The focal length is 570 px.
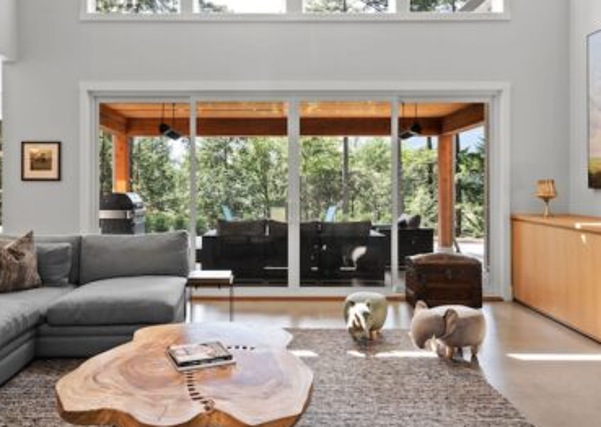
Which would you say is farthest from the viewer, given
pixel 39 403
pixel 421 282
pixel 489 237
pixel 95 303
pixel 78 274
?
pixel 489 237

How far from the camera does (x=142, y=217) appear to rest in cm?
645

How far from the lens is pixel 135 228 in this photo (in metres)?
6.43

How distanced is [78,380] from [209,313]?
3307 mm

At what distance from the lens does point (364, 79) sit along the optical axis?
629 cm

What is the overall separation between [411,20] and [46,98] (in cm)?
409

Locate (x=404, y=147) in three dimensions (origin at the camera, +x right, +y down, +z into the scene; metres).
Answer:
(1.18, -0.76, 6.62)

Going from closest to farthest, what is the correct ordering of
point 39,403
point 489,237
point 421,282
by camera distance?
point 39,403
point 421,282
point 489,237

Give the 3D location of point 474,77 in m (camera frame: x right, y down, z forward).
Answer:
(1.90, -1.49, 6.38)

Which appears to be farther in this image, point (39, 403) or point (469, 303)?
point (469, 303)

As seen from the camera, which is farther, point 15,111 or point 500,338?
point 15,111

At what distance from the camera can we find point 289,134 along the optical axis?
641cm

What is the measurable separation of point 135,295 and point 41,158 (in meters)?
2.97

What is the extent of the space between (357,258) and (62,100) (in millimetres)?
3723

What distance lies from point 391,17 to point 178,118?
2609 millimetres

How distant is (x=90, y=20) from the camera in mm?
6078

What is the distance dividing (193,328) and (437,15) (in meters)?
4.60

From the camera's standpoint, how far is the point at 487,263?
6665mm

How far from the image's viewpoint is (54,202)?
6143 millimetres

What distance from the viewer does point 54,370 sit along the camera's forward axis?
3688 mm

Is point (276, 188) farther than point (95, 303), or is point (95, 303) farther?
point (276, 188)

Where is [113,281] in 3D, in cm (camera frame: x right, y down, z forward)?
(-151, 54, 449)

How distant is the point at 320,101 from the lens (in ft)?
20.9
